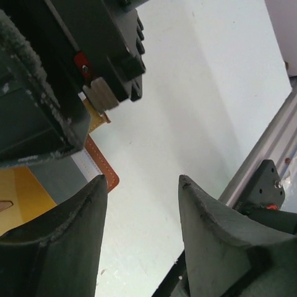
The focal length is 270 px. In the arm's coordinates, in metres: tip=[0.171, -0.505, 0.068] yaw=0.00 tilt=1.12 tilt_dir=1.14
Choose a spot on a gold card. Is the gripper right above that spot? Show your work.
Gold card: at (5, 192)
Going straight down, the gripper lands at: (91, 178)
Error right in the picture ≈ -0.062 m
Error up in the picture ≈ -0.005 m
Picture right, in the arm's axes = (cos(yaw), sin(yaw)) = (cos(0.00), sin(0.00)) = (1.000, 0.000)
Picture up, in the arm's axes = (-sin(yaw), cos(yaw)) = (0.000, 1.000)
Move = error right × picture right + error up × picture up = -0.062 × (1.000, 0.000) + (-0.005) × (0.000, 1.000) = (-0.062, -0.005) m
Goal = tip + move = (0.171, -0.505) + (-0.062, -0.005) = (0.109, -0.510) m
Length of the move = √((-0.062)² + (-0.005)²) = 0.062 m
Lined up (within 0.02 m)? 0.062 ≥ 0.02, so no
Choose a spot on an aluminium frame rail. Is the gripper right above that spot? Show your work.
Aluminium frame rail: at (277, 148)
Going straight down, the gripper lands at: (91, 178)
Error right in the picture ≈ 0.285 m
Error up in the picture ≈ 0.034 m
Picture right, in the arm's axes = (cos(yaw), sin(yaw)) = (cos(0.00), sin(0.00)) = (1.000, 0.000)
Picture up, in the arm's axes = (-sin(yaw), cos(yaw)) = (0.000, 1.000)
Move = error right × picture right + error up × picture up = 0.285 × (1.000, 0.000) + 0.034 × (0.000, 1.000) = (0.285, 0.034) m
Goal = tip + move = (0.171, -0.505) + (0.285, 0.034) = (0.456, -0.471) m
Length of the move = √(0.285² + 0.034²) = 0.287 m
Lined up (within 0.02 m)? 0.287 ≥ 0.02, so no
